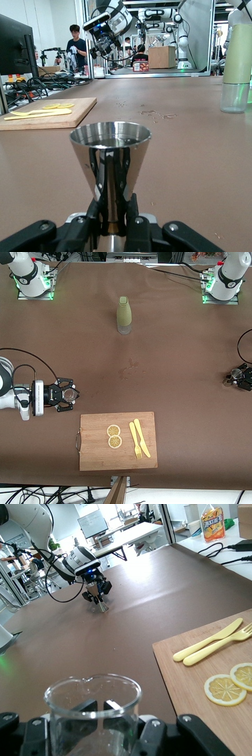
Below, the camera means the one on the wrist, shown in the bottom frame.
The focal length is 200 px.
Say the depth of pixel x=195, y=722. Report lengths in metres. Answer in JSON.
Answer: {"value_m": 0.114}
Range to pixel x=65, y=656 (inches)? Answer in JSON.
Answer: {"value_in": 24.4}
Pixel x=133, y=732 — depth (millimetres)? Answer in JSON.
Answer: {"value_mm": 124}
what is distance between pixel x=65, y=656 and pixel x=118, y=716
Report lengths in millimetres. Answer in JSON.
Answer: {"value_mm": 535}
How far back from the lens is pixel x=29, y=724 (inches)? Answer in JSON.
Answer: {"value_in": 4.2}
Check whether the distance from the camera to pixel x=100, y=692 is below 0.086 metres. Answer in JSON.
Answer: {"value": false}
